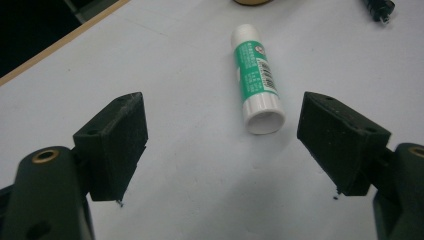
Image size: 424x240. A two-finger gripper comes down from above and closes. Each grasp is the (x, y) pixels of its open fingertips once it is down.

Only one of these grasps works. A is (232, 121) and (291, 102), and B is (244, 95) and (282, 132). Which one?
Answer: A

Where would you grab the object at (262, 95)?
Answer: [[226, 84], [282, 72]]

